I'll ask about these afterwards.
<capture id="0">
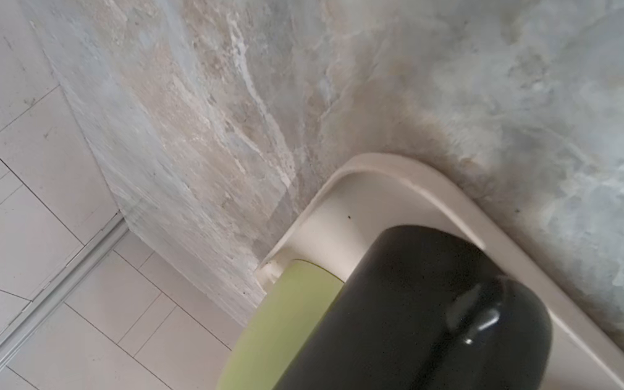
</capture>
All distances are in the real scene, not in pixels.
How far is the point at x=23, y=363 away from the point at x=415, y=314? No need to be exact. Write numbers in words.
eighty-three centimetres
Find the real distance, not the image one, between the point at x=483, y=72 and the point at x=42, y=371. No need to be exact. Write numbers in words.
eighty-seven centimetres
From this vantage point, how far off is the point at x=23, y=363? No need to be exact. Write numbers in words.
seventy-two centimetres
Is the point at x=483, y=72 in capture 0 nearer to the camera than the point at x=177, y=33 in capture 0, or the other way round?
the point at x=483, y=72 in capture 0
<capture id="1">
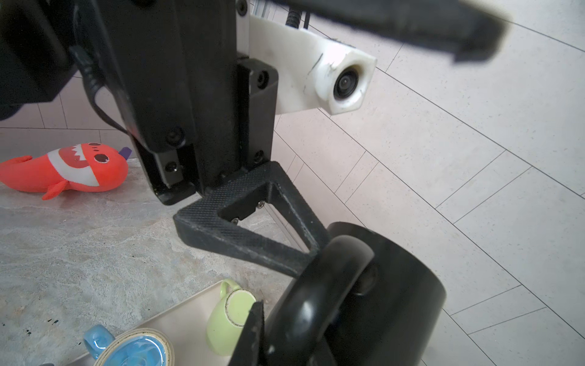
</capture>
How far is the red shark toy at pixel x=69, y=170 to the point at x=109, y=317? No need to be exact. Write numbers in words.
twenty-nine centimetres
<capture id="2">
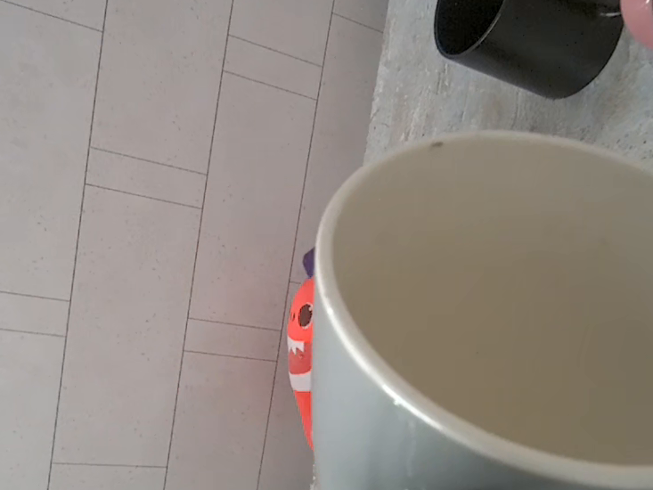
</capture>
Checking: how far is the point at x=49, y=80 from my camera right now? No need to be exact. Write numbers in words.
sixty-six centimetres
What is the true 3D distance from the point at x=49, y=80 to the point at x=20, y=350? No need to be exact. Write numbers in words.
twenty-seven centimetres
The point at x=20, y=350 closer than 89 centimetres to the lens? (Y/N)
Y
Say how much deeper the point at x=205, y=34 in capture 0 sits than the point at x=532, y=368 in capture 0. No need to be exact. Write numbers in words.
eight centimetres
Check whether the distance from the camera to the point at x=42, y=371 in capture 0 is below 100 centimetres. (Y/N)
Y
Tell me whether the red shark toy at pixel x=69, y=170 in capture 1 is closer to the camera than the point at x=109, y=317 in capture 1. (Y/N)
N
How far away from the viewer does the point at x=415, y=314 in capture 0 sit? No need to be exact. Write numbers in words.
fourteen centimetres
